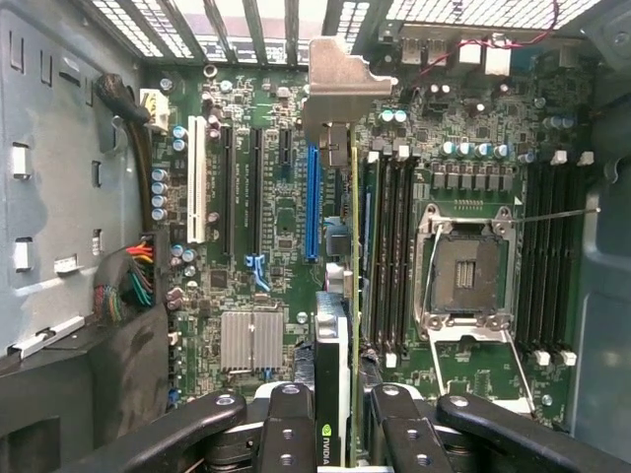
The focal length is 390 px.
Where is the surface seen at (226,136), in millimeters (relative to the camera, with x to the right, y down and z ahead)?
(-61, -72, 266)

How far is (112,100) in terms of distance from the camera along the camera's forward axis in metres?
0.21

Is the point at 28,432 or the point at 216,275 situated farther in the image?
the point at 216,275

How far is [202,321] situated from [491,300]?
0.22 m

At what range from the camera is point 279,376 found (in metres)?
0.29

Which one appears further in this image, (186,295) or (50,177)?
(186,295)

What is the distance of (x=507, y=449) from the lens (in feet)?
0.28

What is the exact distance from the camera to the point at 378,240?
282mm

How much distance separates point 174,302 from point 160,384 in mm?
56

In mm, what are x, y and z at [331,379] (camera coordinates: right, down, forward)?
(5, 45, 125)

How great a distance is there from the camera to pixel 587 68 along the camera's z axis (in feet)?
0.93

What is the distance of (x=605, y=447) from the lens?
0.883 feet

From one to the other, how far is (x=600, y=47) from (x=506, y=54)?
0.171 ft

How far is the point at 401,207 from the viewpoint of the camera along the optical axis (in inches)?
11.14

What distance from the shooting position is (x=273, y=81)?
0.27 m

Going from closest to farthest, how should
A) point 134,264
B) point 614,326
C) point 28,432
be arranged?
point 28,432 → point 134,264 → point 614,326

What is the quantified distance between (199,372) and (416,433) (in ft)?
0.78

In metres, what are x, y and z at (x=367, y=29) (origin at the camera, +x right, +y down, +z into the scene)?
(0.028, -0.115, 0.208)

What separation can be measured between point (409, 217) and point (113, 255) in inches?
7.70

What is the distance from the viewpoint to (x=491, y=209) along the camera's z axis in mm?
289

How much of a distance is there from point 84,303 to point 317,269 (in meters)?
0.15

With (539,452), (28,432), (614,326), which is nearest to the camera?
(539,452)
